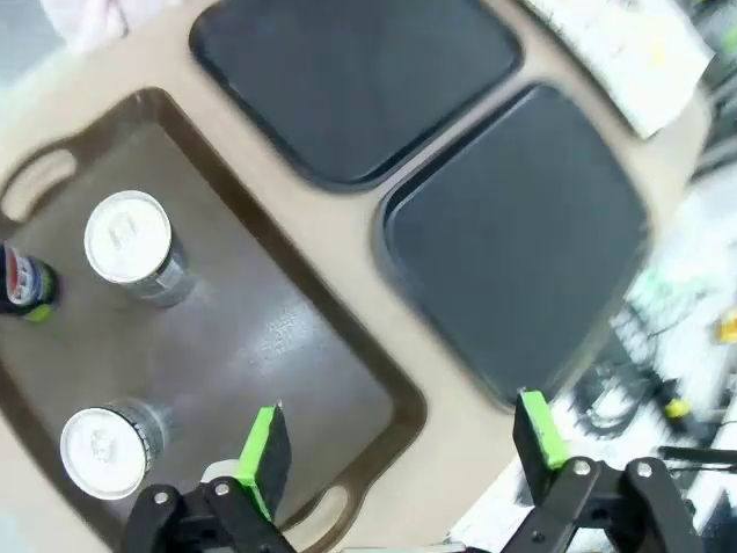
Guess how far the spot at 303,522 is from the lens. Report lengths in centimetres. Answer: 30.8 cm
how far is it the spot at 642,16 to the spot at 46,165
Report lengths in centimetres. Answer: 85.2 cm
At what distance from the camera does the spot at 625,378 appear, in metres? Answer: 0.619 m
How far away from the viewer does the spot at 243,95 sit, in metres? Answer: 0.358 m
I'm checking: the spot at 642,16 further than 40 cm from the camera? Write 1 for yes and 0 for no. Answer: 1
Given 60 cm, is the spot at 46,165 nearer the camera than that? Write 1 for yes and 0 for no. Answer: 1
